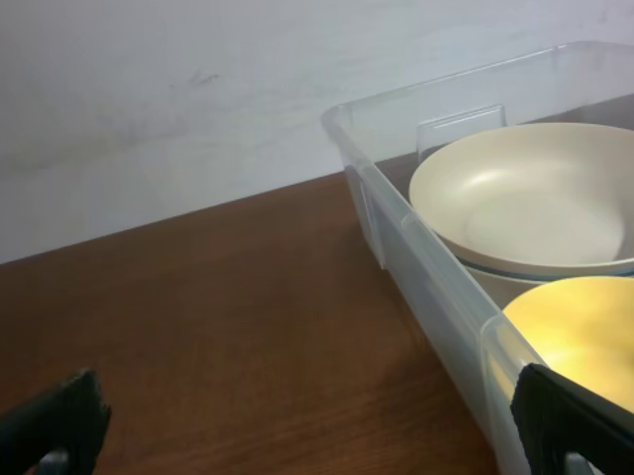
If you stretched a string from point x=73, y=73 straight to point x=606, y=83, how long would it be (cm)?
approx. 58.5 centimetres
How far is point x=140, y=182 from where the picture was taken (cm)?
approx. 59.7 centimetres
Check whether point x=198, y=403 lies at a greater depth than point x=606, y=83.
no
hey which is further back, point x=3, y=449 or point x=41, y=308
point x=41, y=308
